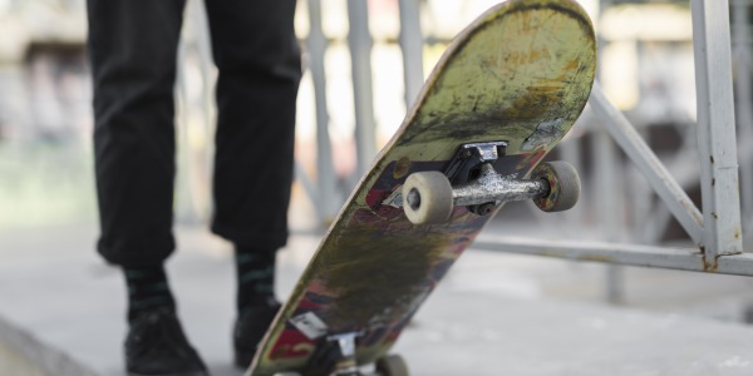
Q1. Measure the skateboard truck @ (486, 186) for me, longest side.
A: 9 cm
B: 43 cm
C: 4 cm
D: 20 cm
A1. D

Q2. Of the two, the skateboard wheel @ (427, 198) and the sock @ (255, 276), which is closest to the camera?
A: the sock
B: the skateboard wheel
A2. B

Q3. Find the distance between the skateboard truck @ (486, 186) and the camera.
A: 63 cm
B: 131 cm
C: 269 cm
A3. B

